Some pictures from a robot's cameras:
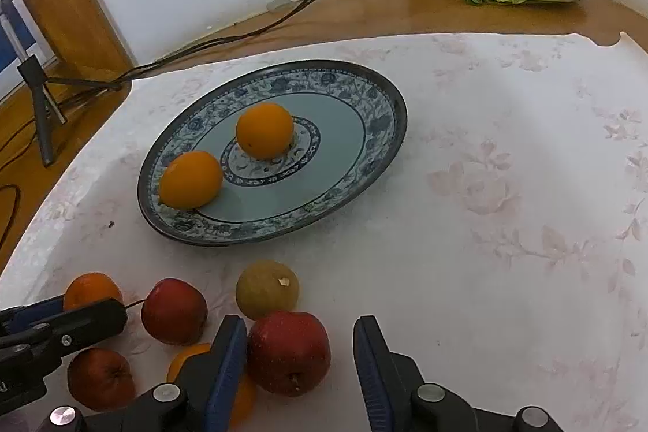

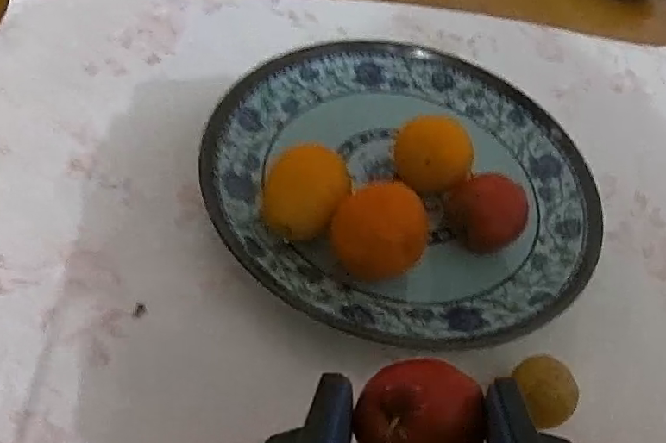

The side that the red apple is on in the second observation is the right.
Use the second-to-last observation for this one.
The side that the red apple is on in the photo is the left.
